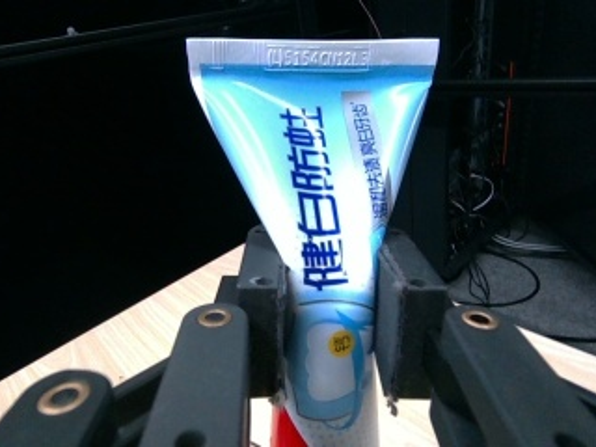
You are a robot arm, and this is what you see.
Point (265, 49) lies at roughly 8.3 centimeters from the camera.
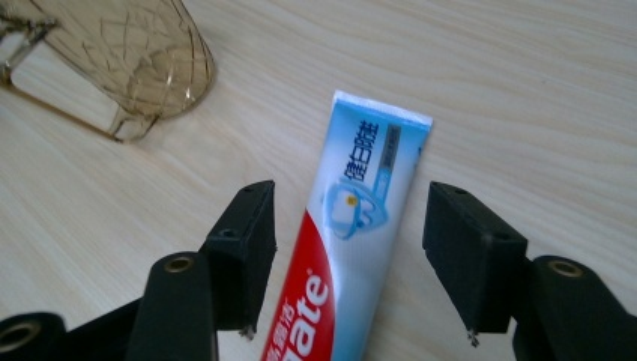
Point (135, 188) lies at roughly 20.7 centimeters from the camera.
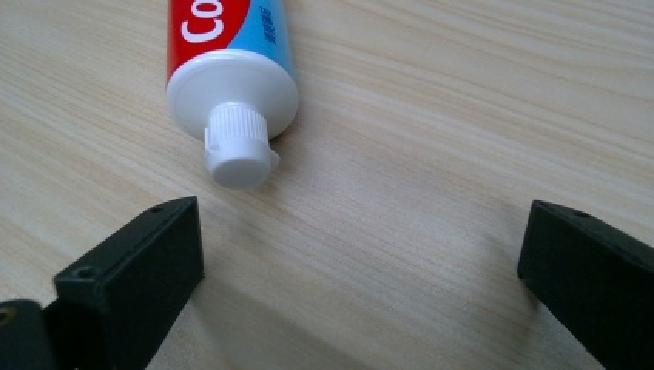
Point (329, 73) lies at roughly 13.3 centimeters from the camera.
